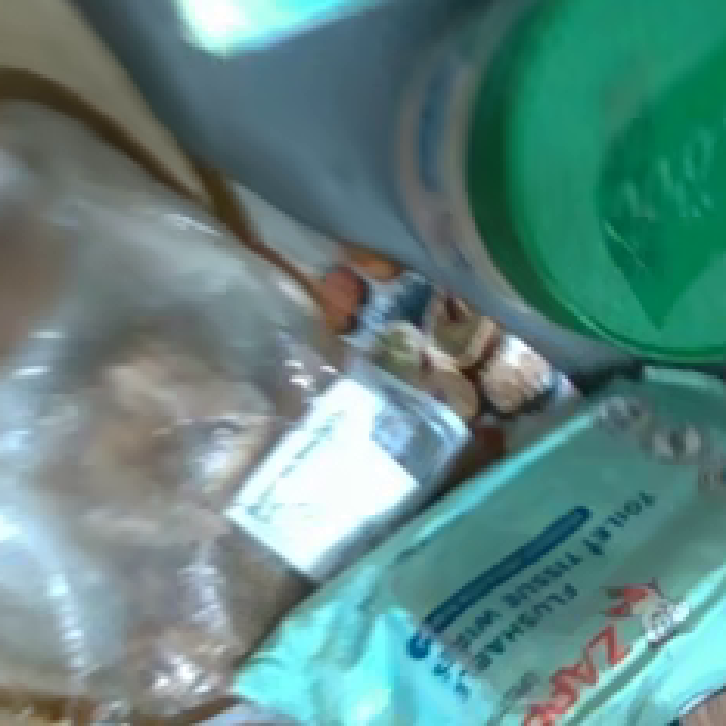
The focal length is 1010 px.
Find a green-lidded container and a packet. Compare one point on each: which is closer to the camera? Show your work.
Green-lidded container: pixel (656, 122), depth ≈ 14.9 cm
Packet: pixel (584, 591), depth ≈ 19.4 cm
Depths: 14.9 < 19.4
Closer: green-lidded container
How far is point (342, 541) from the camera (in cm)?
22.1
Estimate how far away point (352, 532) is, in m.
0.22
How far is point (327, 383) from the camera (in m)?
0.21
